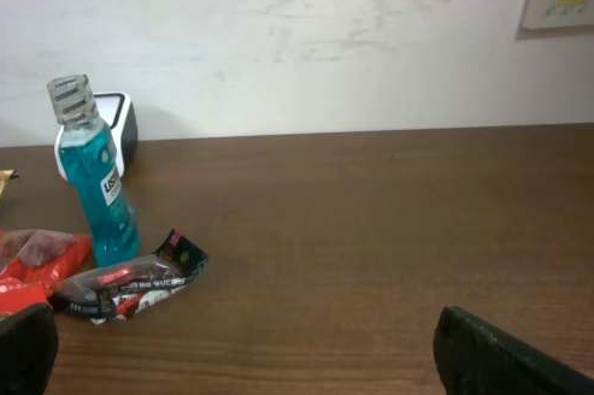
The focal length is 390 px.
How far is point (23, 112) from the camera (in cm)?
64.4
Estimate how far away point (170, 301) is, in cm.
33.2
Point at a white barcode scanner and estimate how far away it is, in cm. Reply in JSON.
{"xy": [115, 102], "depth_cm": 55.5}
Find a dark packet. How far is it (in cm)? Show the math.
Pixel: (106, 293)
Endpoints: (67, 312), (202, 250)
Size in pixels = √((202 - 67)² + (312 - 250)²) = 149 px
Physical size ≈ 11.8 cm
Depth = focal length × physical size / size in pixels = 390 × 11.8 / 149 = 30.9 cm
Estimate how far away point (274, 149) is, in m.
0.577
